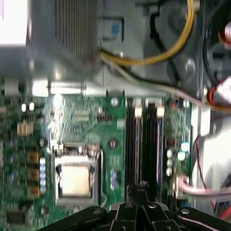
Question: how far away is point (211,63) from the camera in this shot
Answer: 19.4 cm.

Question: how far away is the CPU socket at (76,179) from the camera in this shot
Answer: 19.9 cm.

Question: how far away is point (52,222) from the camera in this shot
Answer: 20.9 cm.

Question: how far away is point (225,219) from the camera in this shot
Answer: 14.4 cm.

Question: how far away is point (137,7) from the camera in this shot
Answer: 20.2 cm.

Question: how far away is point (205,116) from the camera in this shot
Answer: 19.7 cm.

